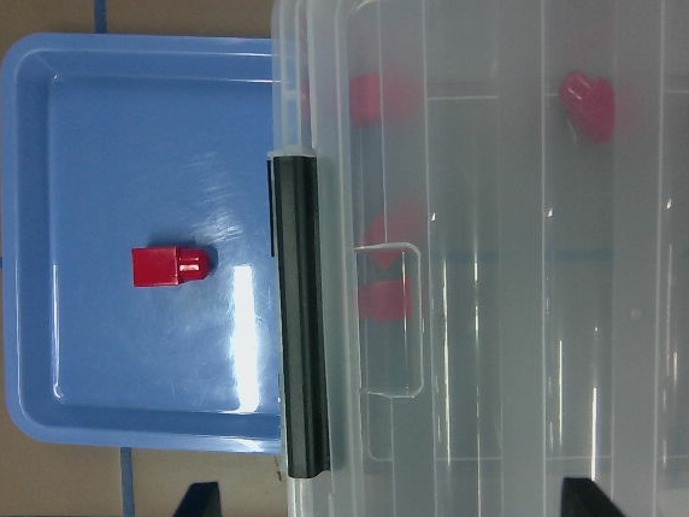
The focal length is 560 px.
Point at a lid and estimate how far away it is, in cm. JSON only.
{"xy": [136, 137], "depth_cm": 46.5}
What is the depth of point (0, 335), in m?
0.49
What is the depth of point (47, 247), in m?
0.47
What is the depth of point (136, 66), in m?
0.45
